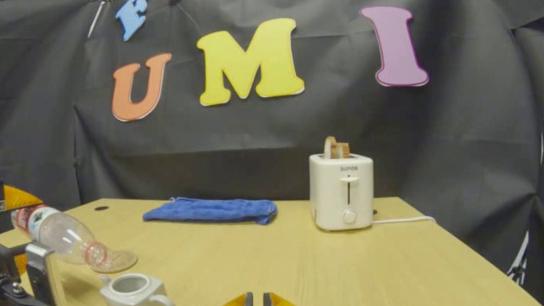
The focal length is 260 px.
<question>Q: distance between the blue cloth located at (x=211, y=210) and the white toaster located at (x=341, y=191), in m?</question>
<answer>0.340 m</answer>
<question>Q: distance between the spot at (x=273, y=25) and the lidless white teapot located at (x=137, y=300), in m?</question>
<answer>0.875 m</answer>
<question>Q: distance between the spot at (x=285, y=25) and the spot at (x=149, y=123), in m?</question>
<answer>0.634 m</answer>
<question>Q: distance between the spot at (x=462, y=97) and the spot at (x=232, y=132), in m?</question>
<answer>0.707 m</answer>
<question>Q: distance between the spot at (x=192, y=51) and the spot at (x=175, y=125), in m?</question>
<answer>0.335 m</answer>
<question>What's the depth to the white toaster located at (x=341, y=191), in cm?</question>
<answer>48.1 cm</answer>
